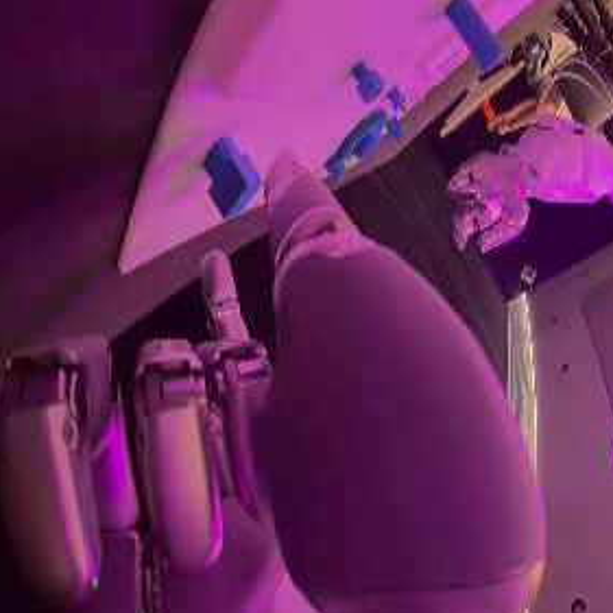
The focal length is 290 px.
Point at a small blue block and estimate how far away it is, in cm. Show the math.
Pixel: (234, 182)
Opposite edges: (210, 150), (248, 206)
Apparent size = √((248 − 210)² + (206 − 150)²) = 68 px
Actual size ≈ 2.8 cm
Depth = focal length × actual size ÷ apparent size = 290 × 2.8 ÷ 68 = 11.9 cm
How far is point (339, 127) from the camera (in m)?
0.229
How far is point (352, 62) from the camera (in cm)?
11.6
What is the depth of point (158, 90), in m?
0.077
